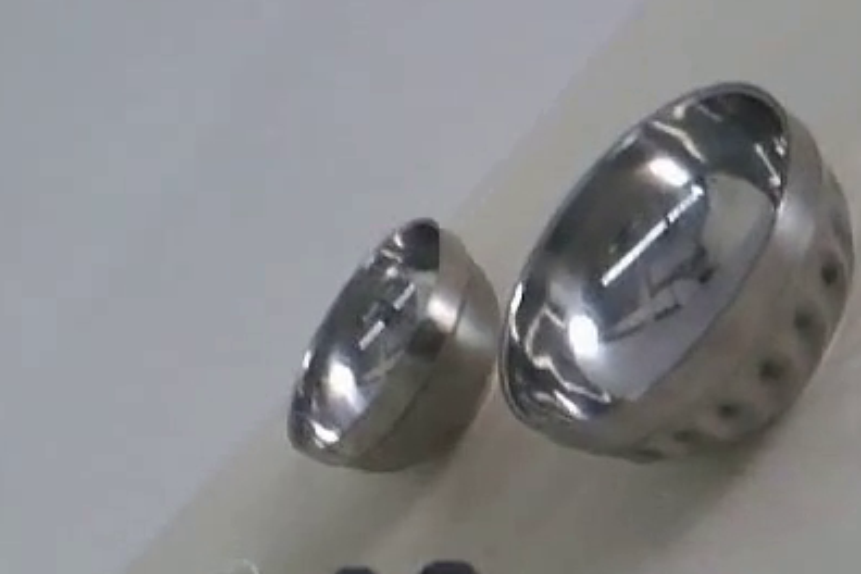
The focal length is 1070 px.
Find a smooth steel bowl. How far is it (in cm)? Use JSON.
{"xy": [672, 316], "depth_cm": 42.3}
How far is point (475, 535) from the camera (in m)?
0.488
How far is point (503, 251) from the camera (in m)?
0.615
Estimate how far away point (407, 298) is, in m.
0.587
